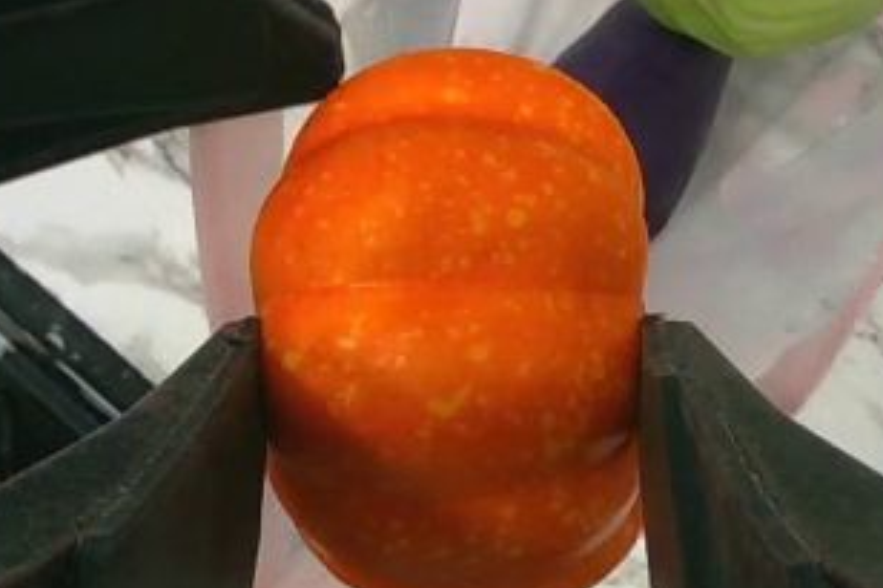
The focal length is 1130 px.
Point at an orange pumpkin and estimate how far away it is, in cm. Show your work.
Position in the image: (448, 250)
Edges: (262, 334), (637, 334)
Size in the image = 637 - 262 = 375 px
Actual size ~ 4.7 cm
Depth = focal length * actual size / size in the image = 1130 * 4.7 / 375 = 14.2 cm
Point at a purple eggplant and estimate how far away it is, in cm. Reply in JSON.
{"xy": [655, 73], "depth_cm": 39.0}
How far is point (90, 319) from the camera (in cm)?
54.6
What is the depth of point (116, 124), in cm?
17.0
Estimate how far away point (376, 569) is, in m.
0.140
